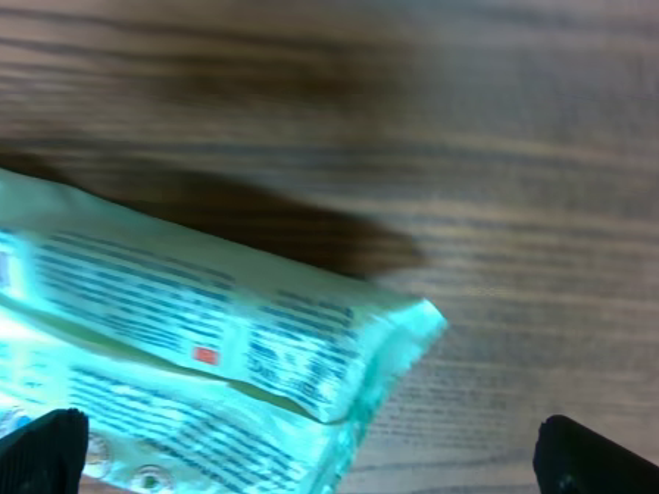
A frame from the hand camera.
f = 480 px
Compared with the fingertips, the teal packet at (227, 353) sits off to the side by 1.9 cm to the left.
Along the tool axis, the teal packet sits beyond the tool tip by 1.6 cm.
In the gripper's frame, the teal packet sits relative to its pointing line, up or down, at 0.9 cm up.
